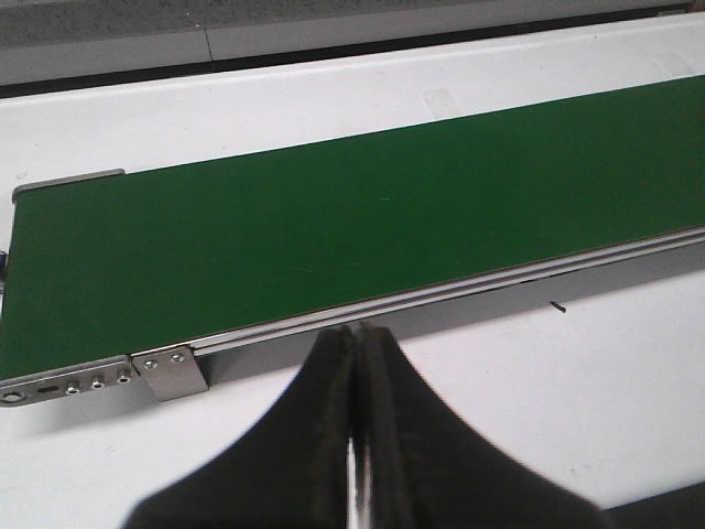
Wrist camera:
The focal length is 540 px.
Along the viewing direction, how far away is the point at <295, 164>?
41.7 centimetres
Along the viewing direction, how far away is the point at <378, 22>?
59.6 centimetres
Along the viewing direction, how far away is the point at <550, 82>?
59.8 centimetres
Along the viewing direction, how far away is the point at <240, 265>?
36.1 centimetres
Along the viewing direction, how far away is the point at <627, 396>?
38.6 centimetres
